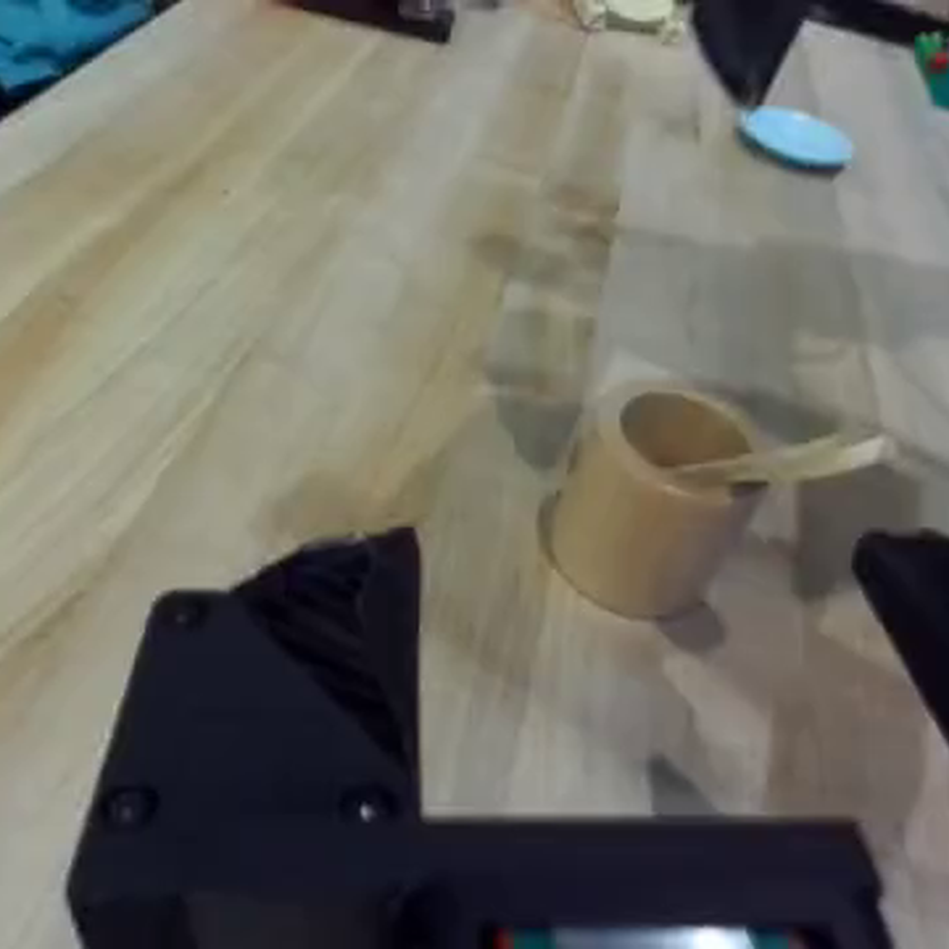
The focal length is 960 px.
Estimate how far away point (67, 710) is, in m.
0.26
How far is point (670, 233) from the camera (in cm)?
53.3
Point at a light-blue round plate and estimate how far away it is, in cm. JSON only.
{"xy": [789, 133], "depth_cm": 65.9}
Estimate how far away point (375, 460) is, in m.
0.35
